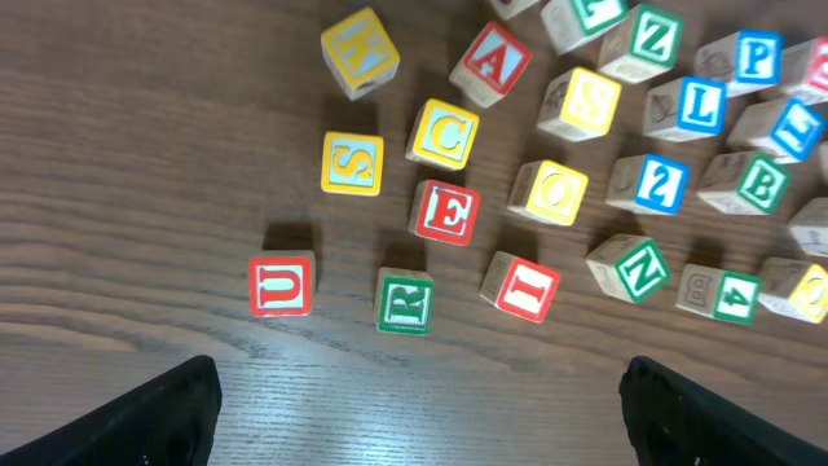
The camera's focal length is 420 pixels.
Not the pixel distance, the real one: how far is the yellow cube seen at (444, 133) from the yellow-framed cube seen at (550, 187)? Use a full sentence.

The distance of the yellow cube seen at (444, 133) from the yellow-framed cube seen at (550, 187) is about 6.6 centimeters.

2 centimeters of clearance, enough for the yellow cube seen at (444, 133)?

No

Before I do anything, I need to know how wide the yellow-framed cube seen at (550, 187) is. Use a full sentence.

The width across the yellow-framed cube seen at (550, 187) works out to 3.8 centimeters.

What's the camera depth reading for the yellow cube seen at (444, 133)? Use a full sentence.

From where the picture was taken, the yellow cube seen at (444, 133) is about 21.9 centimeters away.

